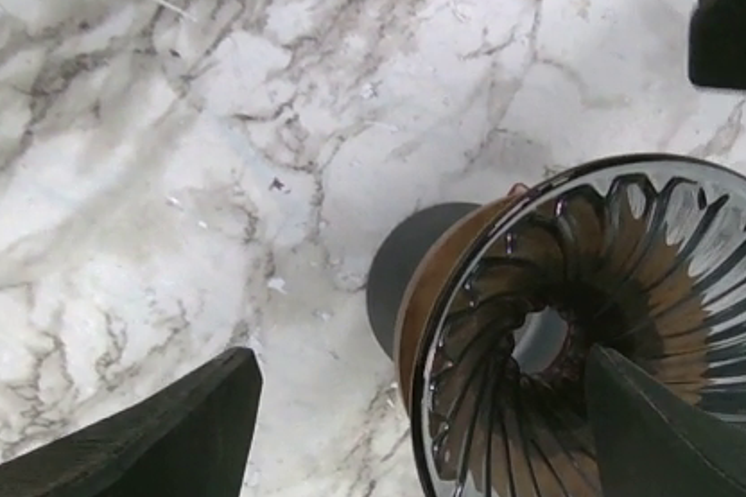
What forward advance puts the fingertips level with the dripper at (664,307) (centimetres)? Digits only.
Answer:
3.8
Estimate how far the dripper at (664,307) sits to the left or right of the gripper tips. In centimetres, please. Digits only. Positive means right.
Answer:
6.5
